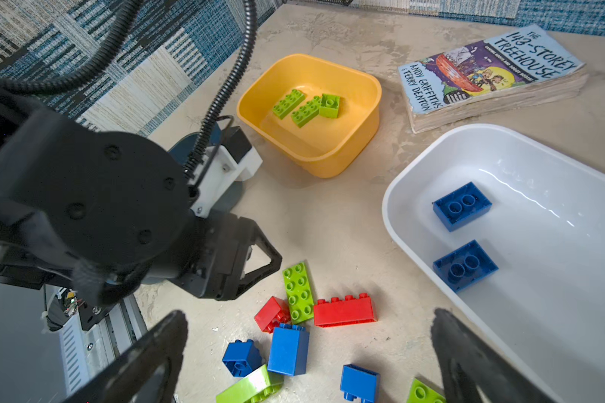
For this frame, decide whether the end effector is aligned with the yellow bin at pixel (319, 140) to within 2 centimeters. Format: JSON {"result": false}
The red lego at pixel (352, 311), relative to the gripper: left side or right side? Format: JSON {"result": "right"}
How far away along the pointing direction is the yellow bin from the gripper fingertips, in centimetres? Format: JSON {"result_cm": 37.0}
Depth estimate for the red lego at pixel (352, 311), please. Measure in centimetres. Format: JSON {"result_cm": 26.8}
